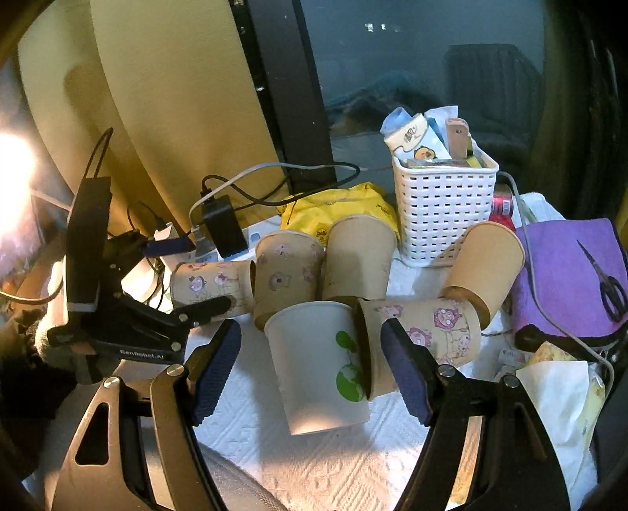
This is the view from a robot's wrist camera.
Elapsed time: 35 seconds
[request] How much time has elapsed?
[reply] 35 seconds
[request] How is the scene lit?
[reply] Bright warm light from the left, dark surroundings
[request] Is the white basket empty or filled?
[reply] Filled with items
[request] Could you tell me how far apart the white cup at (318, 366) and the spot at pixel (386, 304) really are?
[reply] 58 mm
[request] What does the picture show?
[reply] Gripper jaws reach toward a group of paper cups on a white-covered surface, with a white basket, cables, a yellow item and a purple cloth around them.
